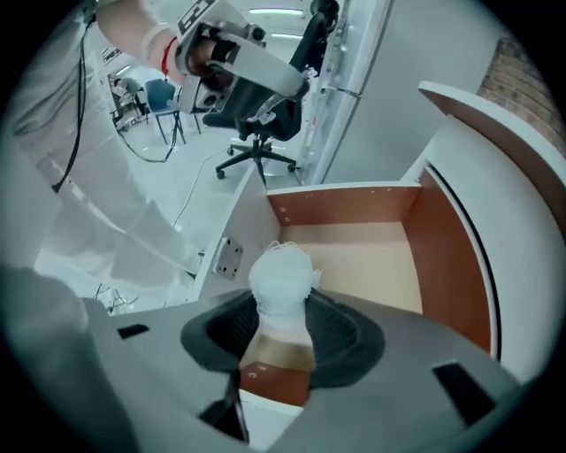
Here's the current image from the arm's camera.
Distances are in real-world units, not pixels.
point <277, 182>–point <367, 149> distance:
70.2 cm.
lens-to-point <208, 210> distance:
79.3 cm.
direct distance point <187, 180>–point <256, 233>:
109.6 cm.
